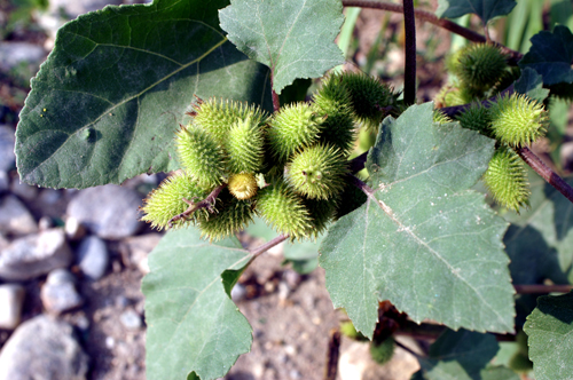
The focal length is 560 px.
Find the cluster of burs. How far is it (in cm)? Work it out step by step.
Location: (268, 163)
Endpoints: (142, 218), (397, 96)
Size in the image = sqrt((397 - 142)^2 + (218 - 96)^2) = 283 px
True size: about 9.9 cm
Distance from the camera = focal length * true size / size in the image = 560 * 9.9 / 283 = 19.6 cm
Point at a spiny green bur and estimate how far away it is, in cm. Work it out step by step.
Location: (336, 113)
Endpoints: (328, 77), (344, 152)
Size in the image = sqrt((344 - 328)^2 + (152 - 77)^2) = 77 px
True size: about 2.8 cm
Distance from the camera = focal length * true size / size in the image = 560 * 2.8 / 77 = 20.4 cm
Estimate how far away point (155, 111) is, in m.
0.23
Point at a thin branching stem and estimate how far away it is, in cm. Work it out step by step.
Location: (198, 205)
Endpoints: (169, 223), (226, 185)
Size in the image = sqrt((226 - 169)^2 + (223 - 185)^2) = 69 px
True size: about 2.3 cm
Distance from the camera = focal length * true size / size in the image = 560 * 2.3 / 69 = 18.7 cm
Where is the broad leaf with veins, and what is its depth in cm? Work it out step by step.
Location: (423, 231)
Endpoints: (421, 105), (425, 318)
Size in the image = sqrt((425 - 421)^2 + (318 - 105)^2) = 213 px
True size: about 6.8 cm
Distance from the camera = focal length * true size / size in the image = 560 * 6.8 / 213 = 17.9 cm
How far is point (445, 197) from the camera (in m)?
0.18
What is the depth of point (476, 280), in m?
0.16
